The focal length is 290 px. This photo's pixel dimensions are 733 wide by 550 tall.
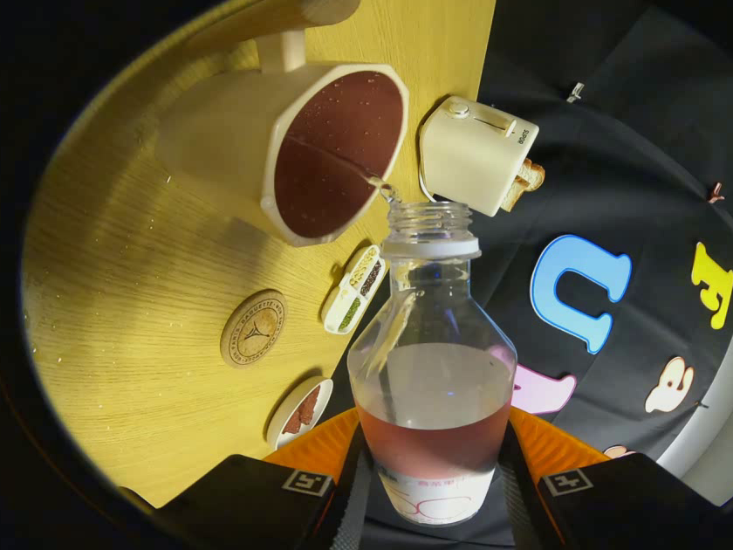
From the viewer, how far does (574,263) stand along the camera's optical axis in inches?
25.73

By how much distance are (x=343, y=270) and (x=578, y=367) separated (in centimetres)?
70.0

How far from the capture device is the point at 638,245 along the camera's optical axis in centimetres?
60.3

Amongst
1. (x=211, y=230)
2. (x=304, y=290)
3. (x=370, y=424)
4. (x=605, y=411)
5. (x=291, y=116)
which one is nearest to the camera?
(x=291, y=116)

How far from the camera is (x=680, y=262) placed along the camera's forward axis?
0.54 meters

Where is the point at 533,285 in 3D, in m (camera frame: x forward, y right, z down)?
(0.673, 0.443, 0.027)

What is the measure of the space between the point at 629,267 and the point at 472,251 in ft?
3.01

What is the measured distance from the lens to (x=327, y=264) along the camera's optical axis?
37.0 centimetres

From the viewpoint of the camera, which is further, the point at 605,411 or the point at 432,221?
the point at 605,411

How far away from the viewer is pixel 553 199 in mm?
701

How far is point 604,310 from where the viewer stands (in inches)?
23.80

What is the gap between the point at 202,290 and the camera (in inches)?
7.43

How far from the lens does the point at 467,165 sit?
40.7cm

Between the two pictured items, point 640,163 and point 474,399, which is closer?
point 474,399

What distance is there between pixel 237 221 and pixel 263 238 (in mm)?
38

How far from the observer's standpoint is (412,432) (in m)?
0.08

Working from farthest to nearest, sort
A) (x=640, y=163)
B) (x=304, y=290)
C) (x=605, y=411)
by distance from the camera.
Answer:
(x=640, y=163)
(x=605, y=411)
(x=304, y=290)

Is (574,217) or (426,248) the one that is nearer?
(426,248)

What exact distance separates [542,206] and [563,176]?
0.542ft

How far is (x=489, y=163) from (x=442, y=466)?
0.43 meters

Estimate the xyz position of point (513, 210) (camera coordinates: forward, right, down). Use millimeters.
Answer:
(724, 409, -220)

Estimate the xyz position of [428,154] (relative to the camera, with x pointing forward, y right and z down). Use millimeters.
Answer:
(434, 92, -232)

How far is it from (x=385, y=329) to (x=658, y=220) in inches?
44.46
